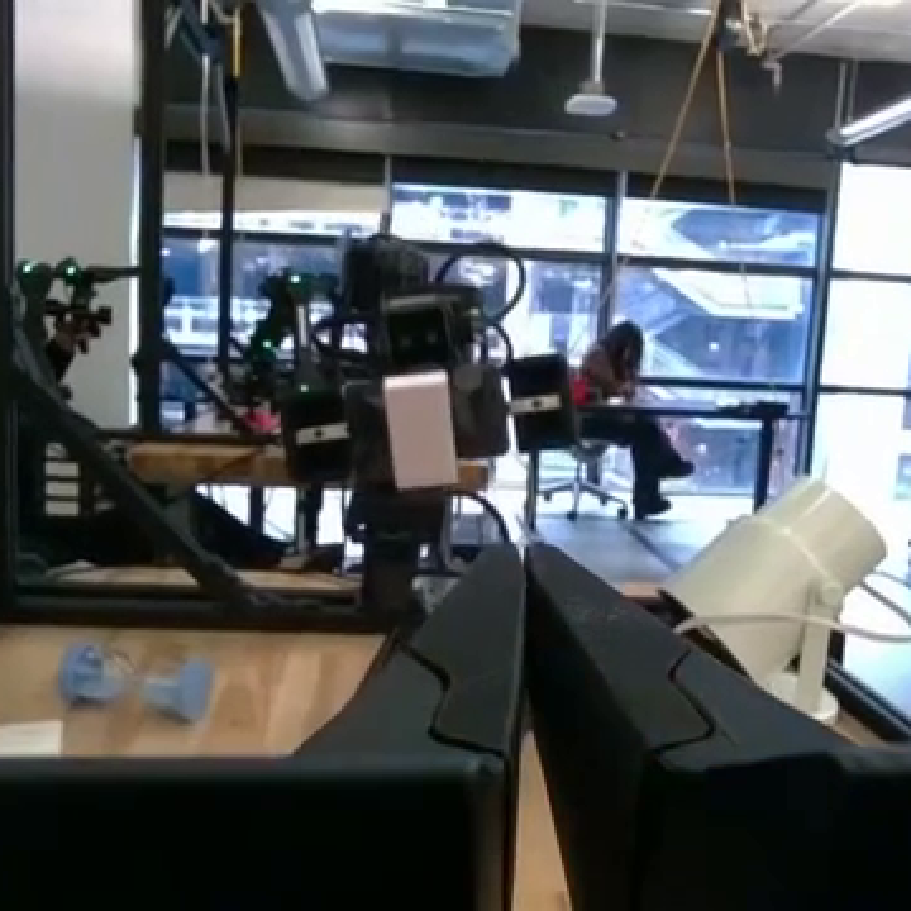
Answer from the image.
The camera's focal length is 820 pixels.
I'm about to grab the white plug block @ (416, 390). How wide is it?
A: 3.7 cm B: 22.5 cm C: 6.8 cm D: 12.3 cm
A

Give the depth of the white plug block @ (416, 390) relative to the camera.
A: 26.7 cm B: 45.8 cm
B

Could you tell me how long the white plug block @ (416, 390) is in the real world?
A: 3.8 cm B: 10.7 cm C: 6.3 cm
C

